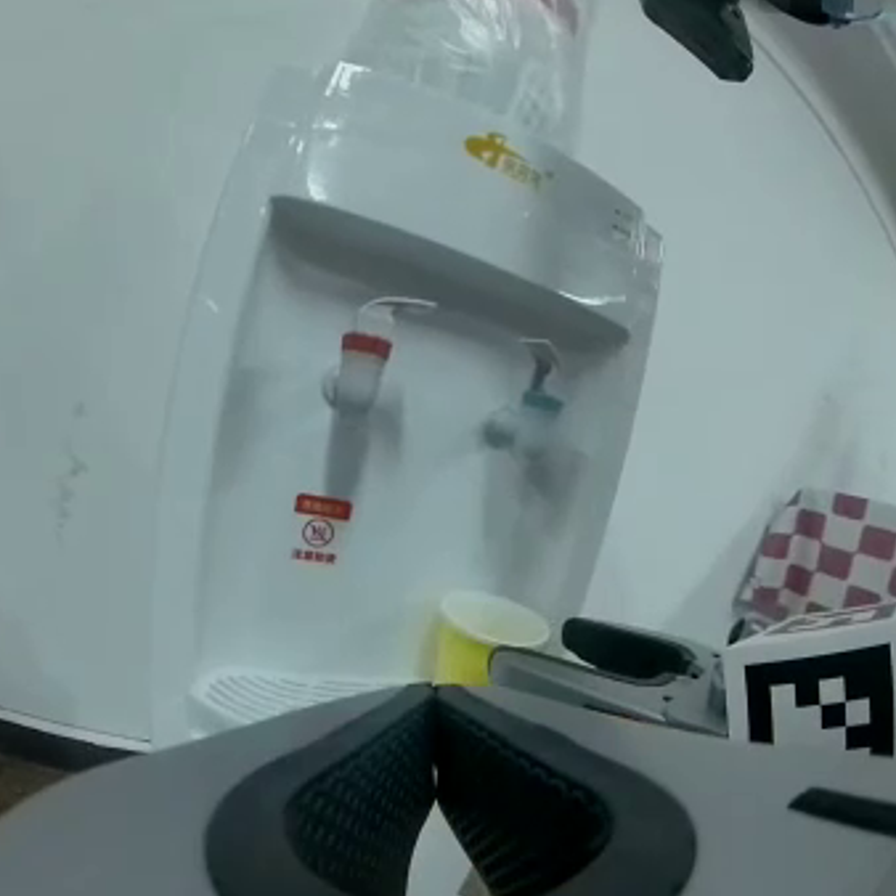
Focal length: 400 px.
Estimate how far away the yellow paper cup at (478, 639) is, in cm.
24.9
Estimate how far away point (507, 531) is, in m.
0.281
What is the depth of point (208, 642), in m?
0.218
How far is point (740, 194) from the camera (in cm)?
61.5
